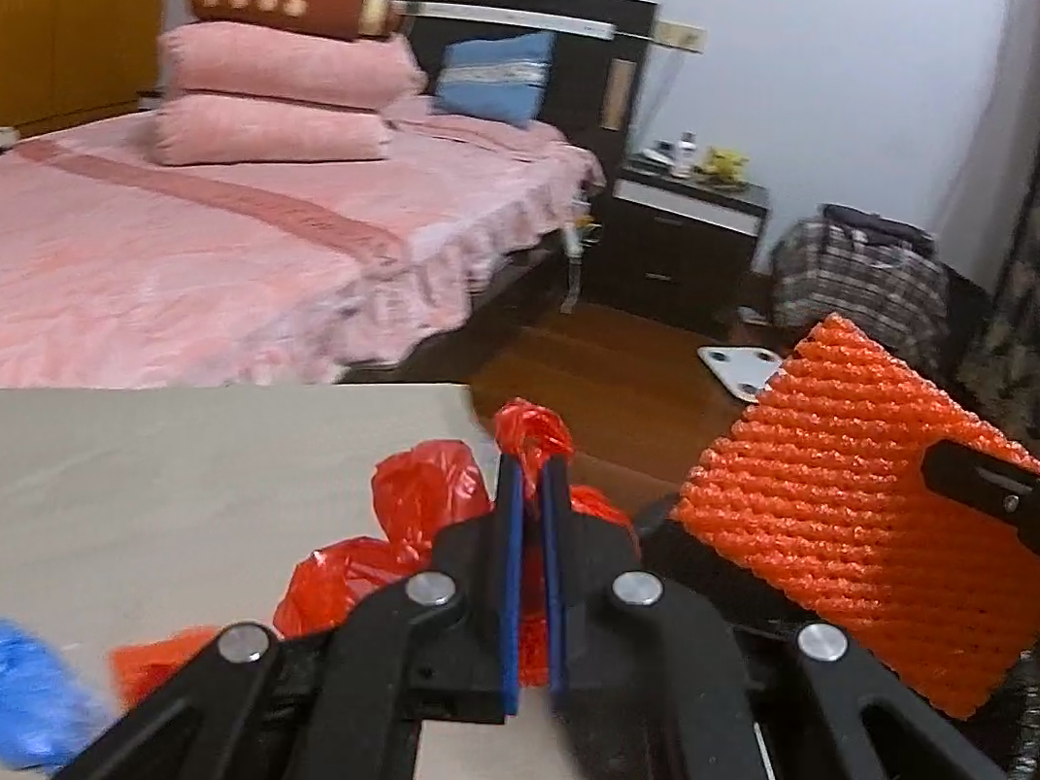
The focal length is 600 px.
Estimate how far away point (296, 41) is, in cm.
119.2
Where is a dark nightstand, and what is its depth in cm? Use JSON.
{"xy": [673, 251], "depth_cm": 182.0}
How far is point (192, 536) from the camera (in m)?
0.318
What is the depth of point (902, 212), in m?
1.823
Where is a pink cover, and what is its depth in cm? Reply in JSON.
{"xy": [198, 128], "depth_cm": 116.7}
